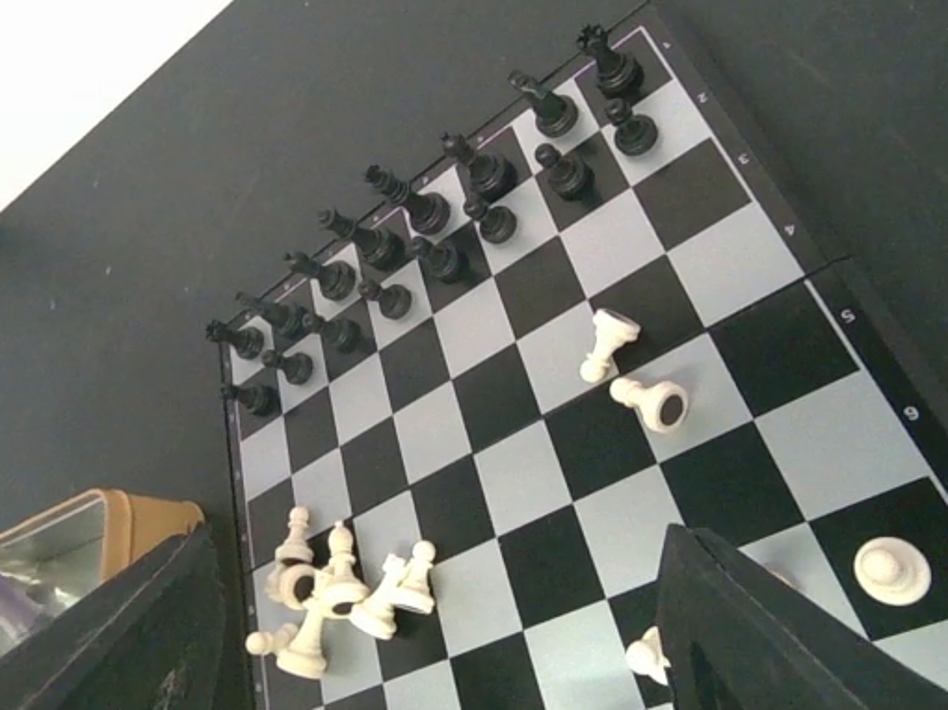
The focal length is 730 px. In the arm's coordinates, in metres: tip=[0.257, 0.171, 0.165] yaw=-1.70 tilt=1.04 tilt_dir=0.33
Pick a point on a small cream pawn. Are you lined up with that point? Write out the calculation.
Small cream pawn: at (662, 404)
Where the gripper would land if lowered vertically: (750, 616)
Error right in the image ≈ -0.014 m
Error up in the image ≈ 0.063 m
Image right, in the arm's axes = (cos(yaw), sin(yaw)) = (cos(-1.70), sin(-1.70)) = (-0.129, -0.992)
Image up, in the arm's axes = (-sin(yaw), cos(yaw)) = (0.992, -0.129)
Move = error right * image right + error up * image up = -0.014 * (-0.129, -0.992) + 0.063 * (0.992, -0.129) = (0.064, 0.006) m
Goal = tip + move = (0.257, 0.171) + (0.064, 0.006) = (0.321, 0.177) m
Distance to move = sqrt(0.064^2 + 0.006^2) = 0.064 m
Lined up (within 0.02 m)? 0.064 >= 0.02, so no
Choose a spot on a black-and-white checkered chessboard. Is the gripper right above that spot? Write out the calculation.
Black-and-white checkered chessboard: at (460, 435)
Where the gripper would land if lowered vertically: (750, 616)
Error right in the image ≈ -0.094 m
Error up in the image ≈ 0.067 m
Image right, in the arm's axes = (cos(yaw), sin(yaw)) = (cos(-1.70), sin(-1.70)) = (-0.129, -0.992)
Image up, in the arm's axes = (-sin(yaw), cos(yaw)) = (0.992, -0.129)
Move = error right * image right + error up * image up = -0.094 * (-0.129, -0.992) + 0.067 * (0.992, -0.129) = (0.079, 0.085) m
Goal = tip + move = (0.257, 0.171) + (0.079, 0.085) = (0.336, 0.256) m
Distance to move = sqrt(0.079^2 + 0.085^2) = 0.116 m
Lined up (within 0.02 m)? 0.116 >= 0.02, so no
